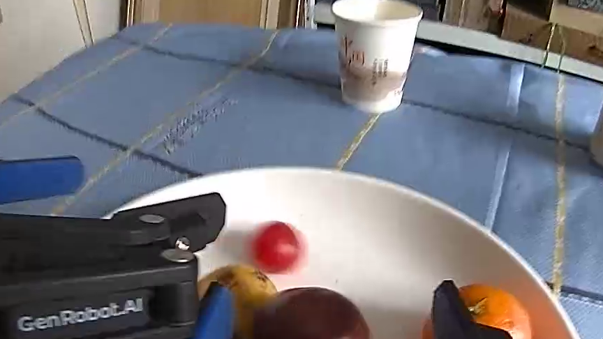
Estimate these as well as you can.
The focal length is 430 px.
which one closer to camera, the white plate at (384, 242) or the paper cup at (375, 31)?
That would be the white plate.

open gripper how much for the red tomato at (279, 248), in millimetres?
25 millimetres, roughly.

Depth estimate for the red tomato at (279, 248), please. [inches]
Roughly 8.2 inches.

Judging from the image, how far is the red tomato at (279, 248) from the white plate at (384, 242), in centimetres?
Roughly 5.5 centimetres.

